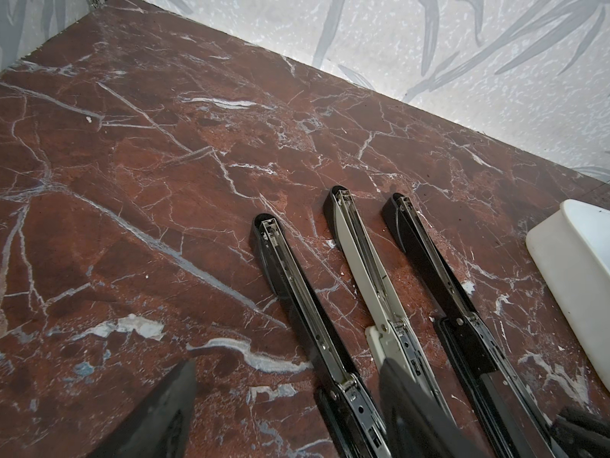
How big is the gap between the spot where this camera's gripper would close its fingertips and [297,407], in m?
0.117

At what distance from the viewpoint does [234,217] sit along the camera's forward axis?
0.251 meters

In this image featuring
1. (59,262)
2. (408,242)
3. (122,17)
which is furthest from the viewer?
(122,17)

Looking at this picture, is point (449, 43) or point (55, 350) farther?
point (449, 43)

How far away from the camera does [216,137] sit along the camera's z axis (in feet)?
0.985

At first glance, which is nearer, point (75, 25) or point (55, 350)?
point (55, 350)

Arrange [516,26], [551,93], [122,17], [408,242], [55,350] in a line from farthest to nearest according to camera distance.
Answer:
[551,93] → [516,26] → [122,17] → [408,242] → [55,350]

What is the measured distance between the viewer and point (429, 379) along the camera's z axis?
208mm

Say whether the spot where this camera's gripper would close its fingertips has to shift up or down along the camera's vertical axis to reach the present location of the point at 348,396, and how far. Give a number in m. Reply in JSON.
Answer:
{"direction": "down", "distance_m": 0.056}

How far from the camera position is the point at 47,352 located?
151 mm

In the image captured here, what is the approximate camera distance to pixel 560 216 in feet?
1.170

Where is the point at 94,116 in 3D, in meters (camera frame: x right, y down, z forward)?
(-0.223, -0.111, 0.254)

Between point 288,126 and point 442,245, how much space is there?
251 millimetres

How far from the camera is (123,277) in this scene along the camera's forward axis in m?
0.189

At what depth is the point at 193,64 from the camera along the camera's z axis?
0.360m

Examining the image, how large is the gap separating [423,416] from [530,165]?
685 mm

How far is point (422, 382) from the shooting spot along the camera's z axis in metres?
0.205

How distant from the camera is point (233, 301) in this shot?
0.209 m

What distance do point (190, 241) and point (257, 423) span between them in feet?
0.466

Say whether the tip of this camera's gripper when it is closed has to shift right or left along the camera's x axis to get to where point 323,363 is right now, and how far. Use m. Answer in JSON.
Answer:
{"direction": "right", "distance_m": 0.020}

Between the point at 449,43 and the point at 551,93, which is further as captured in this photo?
the point at 551,93

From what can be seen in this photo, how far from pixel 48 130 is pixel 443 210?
1.544 ft

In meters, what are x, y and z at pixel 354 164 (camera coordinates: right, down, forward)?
(0.068, -0.085, 0.367)

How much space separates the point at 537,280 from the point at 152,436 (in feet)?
1.522

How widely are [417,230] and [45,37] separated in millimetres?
574

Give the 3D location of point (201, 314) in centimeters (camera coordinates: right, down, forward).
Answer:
(-8.1, 6.2, 19.5)

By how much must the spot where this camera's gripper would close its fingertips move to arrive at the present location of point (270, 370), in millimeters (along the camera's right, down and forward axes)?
(-19, 50, 100)
